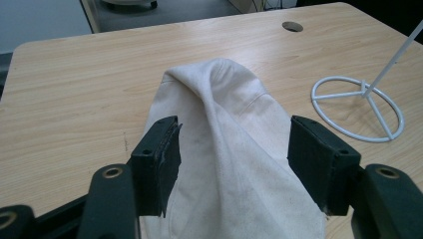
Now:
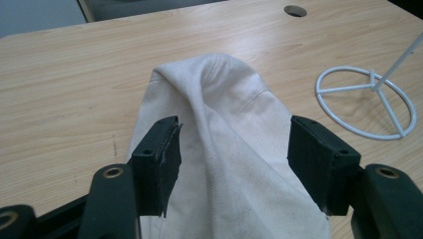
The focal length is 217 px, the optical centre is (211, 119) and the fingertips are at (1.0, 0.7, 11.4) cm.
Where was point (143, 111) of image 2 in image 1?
[153, 109]
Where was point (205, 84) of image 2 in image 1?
[213, 83]
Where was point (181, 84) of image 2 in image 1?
[192, 81]
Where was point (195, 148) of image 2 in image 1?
[201, 142]
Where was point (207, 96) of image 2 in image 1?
[214, 94]
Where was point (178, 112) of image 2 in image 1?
[185, 110]
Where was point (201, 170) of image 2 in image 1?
[208, 160]
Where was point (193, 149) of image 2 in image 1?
[199, 144]
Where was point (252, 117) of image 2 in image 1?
[253, 117]
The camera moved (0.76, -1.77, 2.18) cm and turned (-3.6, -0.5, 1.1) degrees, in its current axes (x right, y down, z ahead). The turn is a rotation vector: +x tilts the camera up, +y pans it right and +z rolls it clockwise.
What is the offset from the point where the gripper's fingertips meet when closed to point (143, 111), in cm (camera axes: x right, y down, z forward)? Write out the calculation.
Same point in image 1: (153, 109)
Lens distortion: small
Corrected for the turn = (153, 109) rotated by (3.6, 0.5, -1.1) degrees = (154, 96)
Shift in y = 96 − 111 = -15 px
Pixels from centre = 96 − 119 = -23 px
Depth = (focal length × move down − pixels from centre × move ahead) / shift = (217 × (-1.77) − (-23) × 2.18) / (-15) = (-384.09 − (-50.14)) / (-15) = -333.95 / (-15) = 22.3 cm
Right of the camera = (x − centre x) × depth / focal length = (143 − 211) × 22.3 / 217 = -7.0 cm
Down from the camera = (y − centre y) × depth / focal length = (111 − 119) × 22.3 / 217 = -0.8 cm
From the fingertips = (right, down, depth) − fingertips = (-7.0, -0.8, 22.3) − (1.0, 0.7, 11.4) = (-8.0, -1.5, 10.9) cm
If I closed now, would that point be between the fingertips? no
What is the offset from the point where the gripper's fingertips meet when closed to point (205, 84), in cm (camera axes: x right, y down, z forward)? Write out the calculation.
Same point in image 1: (213, 83)
Lens distortion: small
Corrected for the turn = (213, 83) rotated by (3.6, 0.5, -1.1) degrees = (214, 69)
Shift in y = 69 − 84 = -15 px
Pixels from centre = 69 − 119 = -50 px
Depth = (focal length × move down − pixels from centre × move ahead) / shift = (217 × (-1.77) − (-50) × 2.18) / (-15) = (-384.09 − (-109)) / (-15) = -275.09 / (-15) = 18.3 cm
Right of the camera = (x − centre x) × depth / focal length = (205 − 211) × 18.3 / 217 = -0.5 cm
Down from the camera = (y − centre y) × depth / focal length = (84 − 119) × 18.3 / 217 = -3.0 cm
From the fingertips = (right, down, depth) − fingertips = (-0.5, -3.0, 18.3) − (1.0, 0.7, 11.4) = (-1.5, -3.7, 6.9) cm
If I closed now, would that point be between the fingertips? no
